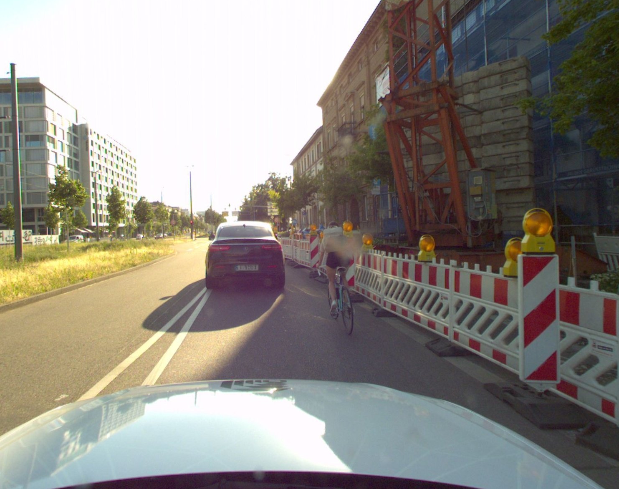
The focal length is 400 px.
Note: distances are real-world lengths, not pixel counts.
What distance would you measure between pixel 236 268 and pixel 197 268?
6973 mm

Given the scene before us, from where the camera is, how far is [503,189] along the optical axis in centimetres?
1052

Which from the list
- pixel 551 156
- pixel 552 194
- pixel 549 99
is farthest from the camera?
pixel 552 194

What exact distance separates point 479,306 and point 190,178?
64810mm

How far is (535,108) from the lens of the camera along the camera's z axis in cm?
680

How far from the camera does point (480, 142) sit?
1066 cm

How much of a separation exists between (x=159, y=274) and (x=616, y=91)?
1217cm

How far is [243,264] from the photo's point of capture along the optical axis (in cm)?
930

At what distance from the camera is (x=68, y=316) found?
22.2 feet

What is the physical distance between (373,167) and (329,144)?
27.1m

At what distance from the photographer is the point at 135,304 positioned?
25.9 ft

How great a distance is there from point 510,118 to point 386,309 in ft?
19.3

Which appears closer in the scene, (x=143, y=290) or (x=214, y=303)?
(x=214, y=303)

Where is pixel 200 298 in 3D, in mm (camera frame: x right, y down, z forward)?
(-2511, 1193, 8850)

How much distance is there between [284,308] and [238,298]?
1556 millimetres

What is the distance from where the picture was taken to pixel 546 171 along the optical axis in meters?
11.7

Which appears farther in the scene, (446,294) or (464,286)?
(446,294)

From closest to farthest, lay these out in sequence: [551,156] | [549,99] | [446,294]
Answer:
[446,294] < [549,99] < [551,156]

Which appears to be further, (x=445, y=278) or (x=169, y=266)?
(x=169, y=266)

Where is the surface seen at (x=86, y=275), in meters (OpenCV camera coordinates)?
(-6.91, 0.94, 11.58)

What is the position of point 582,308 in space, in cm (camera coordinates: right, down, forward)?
(206, 48, 354)

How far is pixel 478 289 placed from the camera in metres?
4.65

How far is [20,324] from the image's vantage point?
607 centimetres
